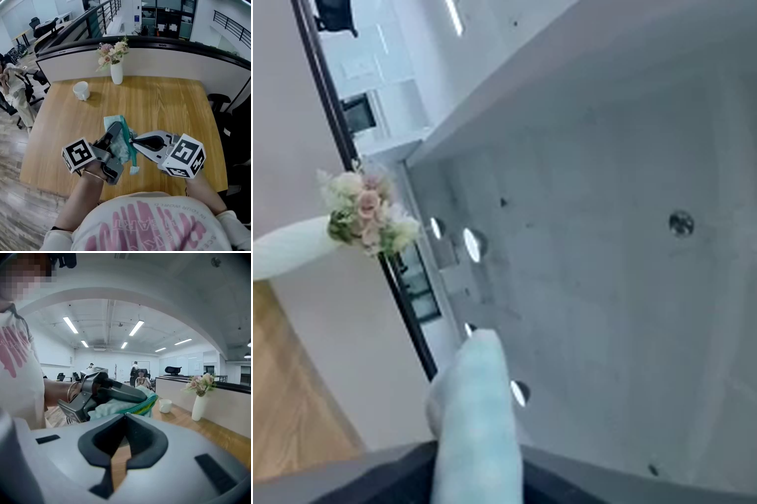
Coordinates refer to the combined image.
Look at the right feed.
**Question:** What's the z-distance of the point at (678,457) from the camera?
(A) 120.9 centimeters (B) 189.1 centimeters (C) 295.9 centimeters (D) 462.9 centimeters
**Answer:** C

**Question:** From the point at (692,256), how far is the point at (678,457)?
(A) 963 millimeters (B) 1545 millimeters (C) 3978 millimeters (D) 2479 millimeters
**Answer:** D

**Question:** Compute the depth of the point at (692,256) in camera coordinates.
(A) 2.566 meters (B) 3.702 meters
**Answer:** A

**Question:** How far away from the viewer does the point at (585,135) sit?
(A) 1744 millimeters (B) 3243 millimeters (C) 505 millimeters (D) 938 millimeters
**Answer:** B

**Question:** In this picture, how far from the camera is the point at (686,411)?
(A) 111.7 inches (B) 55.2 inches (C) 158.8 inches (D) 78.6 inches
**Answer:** A

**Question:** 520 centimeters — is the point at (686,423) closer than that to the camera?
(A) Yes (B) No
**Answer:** A

